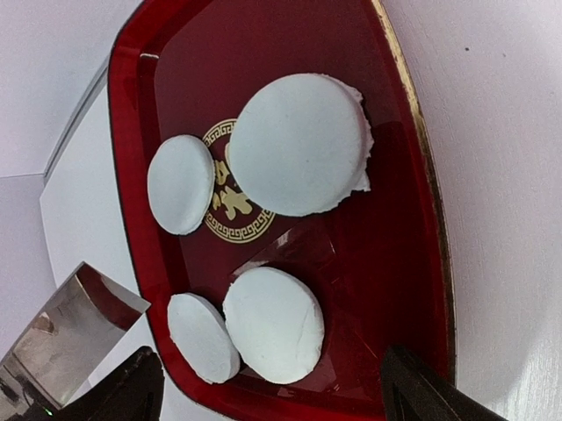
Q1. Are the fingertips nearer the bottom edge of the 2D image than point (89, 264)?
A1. Yes.

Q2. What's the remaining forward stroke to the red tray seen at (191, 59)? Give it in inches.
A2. Around 4.1 in to go.

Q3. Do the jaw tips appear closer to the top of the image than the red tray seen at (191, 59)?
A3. No.

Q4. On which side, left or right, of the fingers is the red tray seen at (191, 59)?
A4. Looks like left.

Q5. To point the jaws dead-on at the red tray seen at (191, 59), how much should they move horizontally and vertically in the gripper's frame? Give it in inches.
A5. It's 1.8 in left and 3.8 in up in the gripper's frame.

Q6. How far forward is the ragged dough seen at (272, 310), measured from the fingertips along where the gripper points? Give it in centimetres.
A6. Still 2.8 cm.

